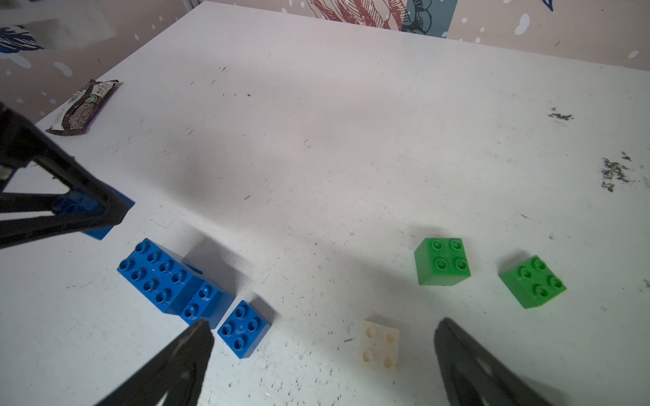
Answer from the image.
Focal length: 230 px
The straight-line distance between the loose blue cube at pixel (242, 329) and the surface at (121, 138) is 35 centimeters.
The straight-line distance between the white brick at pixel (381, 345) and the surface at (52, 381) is 30 centimeters.
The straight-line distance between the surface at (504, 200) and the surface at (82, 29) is 37 centimeters.
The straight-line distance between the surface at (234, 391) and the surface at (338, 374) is 9 centimeters.
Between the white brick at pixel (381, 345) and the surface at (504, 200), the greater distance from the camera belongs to the surface at (504, 200).
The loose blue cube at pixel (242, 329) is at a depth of 20 centimeters.
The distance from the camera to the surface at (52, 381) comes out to 21 centimeters.
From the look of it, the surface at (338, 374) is 20 centimeters from the camera.
